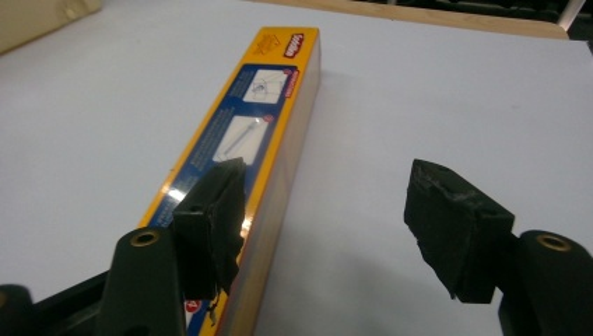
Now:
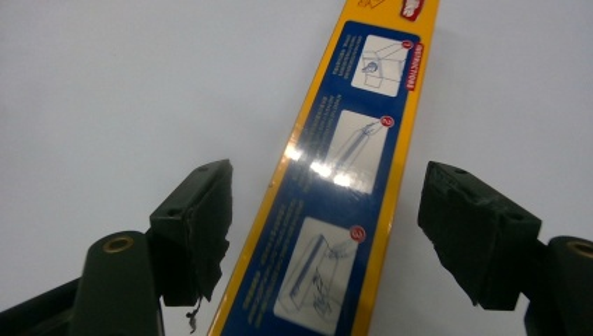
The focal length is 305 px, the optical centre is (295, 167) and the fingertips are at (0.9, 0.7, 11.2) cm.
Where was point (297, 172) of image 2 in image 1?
[195, 159]
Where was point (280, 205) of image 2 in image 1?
[178, 181]
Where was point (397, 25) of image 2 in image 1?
[280, 62]
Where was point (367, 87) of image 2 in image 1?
[254, 100]
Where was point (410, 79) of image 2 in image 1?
[287, 91]
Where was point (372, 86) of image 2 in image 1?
[259, 99]
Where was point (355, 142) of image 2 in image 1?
[243, 134]
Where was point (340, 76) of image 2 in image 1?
[235, 96]
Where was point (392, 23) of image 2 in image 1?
[276, 61]
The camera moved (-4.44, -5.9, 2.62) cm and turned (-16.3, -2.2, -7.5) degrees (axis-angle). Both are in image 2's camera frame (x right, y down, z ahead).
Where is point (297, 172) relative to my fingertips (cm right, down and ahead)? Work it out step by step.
Match in image 1: (195, 159)
Lens distortion: small
Corrected for the turn = (195, 159) rotated by (16.3, 2.2, 7.5) degrees = (211, 57)
Parallax in y = 57 − 172 = -115 px
Pixels from centre = 57 − 167 = -110 px
Depth = (focal length × move down − pixels from centre × move ahead) ÷ parallax = (305 × (-5.9) − (-110) × 2.62) ÷ (-115) = (-1799.5 − (-288.2)) ÷ (-115) = -1511.3 ÷ (-115) = 13.1 cm
Right of the camera = (x − centre x) × depth ÷ focal length = (297 − 295) × 13.1 ÷ 305 = 0.1 cm
Down from the camera = (y − centre y) × depth ÷ focal length = (172 − 167) × 13.1 ÷ 305 = 0.2 cm
From the fingertips = (right, down, depth) − fingertips = (0.1, 0.2, 13.1) − (0.9, 0.7, 11.2) = (-0.8, -0.5, 1.9) cm
If I closed now, would that point be between the fingertips? no
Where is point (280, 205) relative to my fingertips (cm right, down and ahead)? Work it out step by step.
Match in image 1: (178, 181)
Lens distortion: small
Corrected for the turn = (178, 181) rotated by (16.3, 2.2, 7.5) degrees = (192, 78)
Parallax in y = 78 − 205 = -127 px
Pixels from centre = 78 − 167 = -89 px
Depth = (focal length × move down − pixels from centre × move ahead) ÷ parallax = (305 × (-5.9) − (-89) × 2.62) ÷ (-127) = (-1799.5 − (-233.18)) ÷ (-127) = -1566.32 ÷ (-127) = 12.3 cm
Right of the camera = (x − centre x) × depth ÷ focal length = (280 − 295) × 12.3 ÷ 305 = -0.6 cm
Down from the camera = (y − centre y) × depth ÷ focal length = (205 − 167) × 12.3 ÷ 305 = 1.5 cm
From the fingertips = (right, down, depth) − fingertips = (-0.6, 1.5, 12.3) − (0.9, 0.7, 11.2) = (-1.5, 0.8, 1.1) cm
If I closed now, would that point be between the fingertips? maybe
